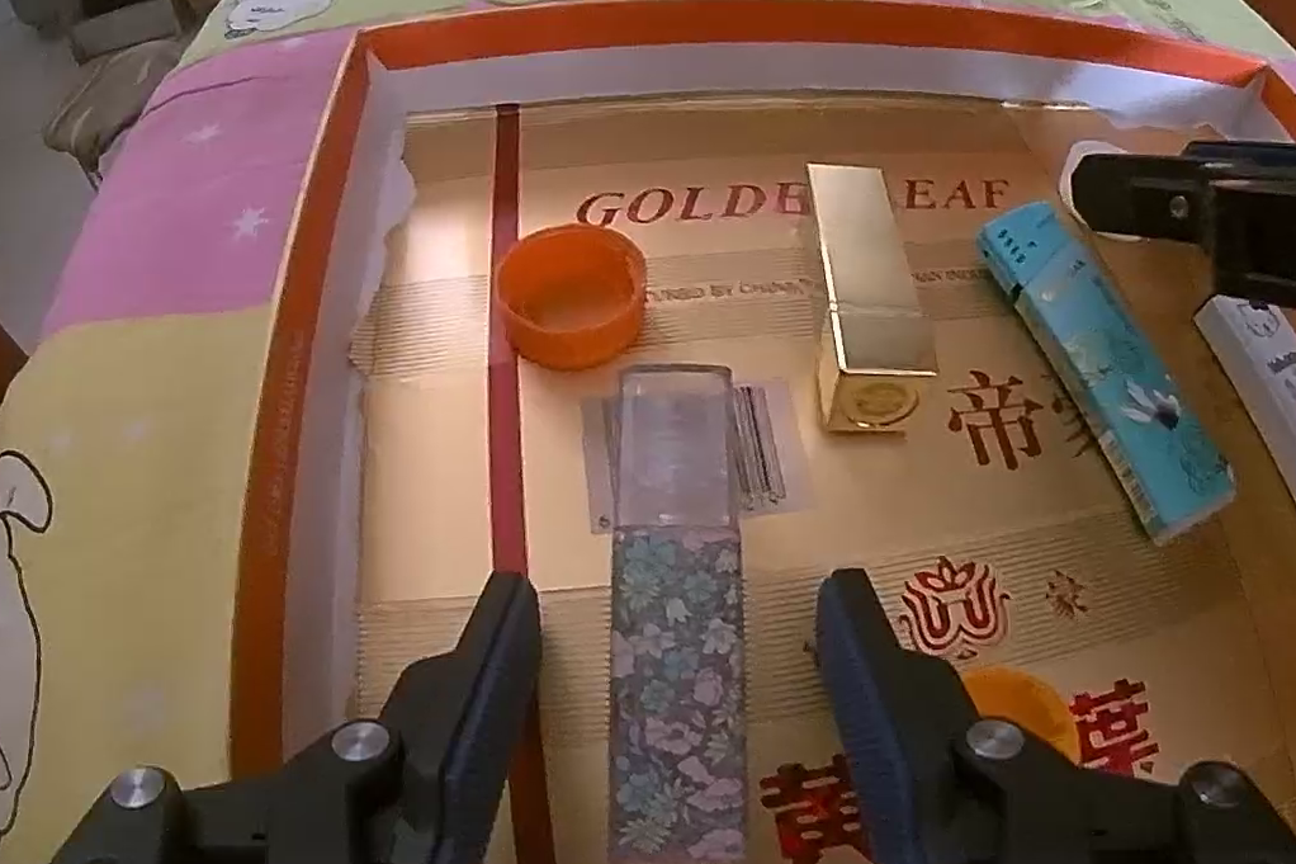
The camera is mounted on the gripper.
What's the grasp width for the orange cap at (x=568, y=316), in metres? 0.030m
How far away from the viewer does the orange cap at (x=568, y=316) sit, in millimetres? 159mm
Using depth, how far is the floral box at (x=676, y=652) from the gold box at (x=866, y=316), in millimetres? 70mm
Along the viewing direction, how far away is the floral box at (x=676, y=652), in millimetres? 106mm
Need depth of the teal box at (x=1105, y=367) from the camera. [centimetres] 14.6cm
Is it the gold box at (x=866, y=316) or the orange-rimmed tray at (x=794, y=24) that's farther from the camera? the orange-rimmed tray
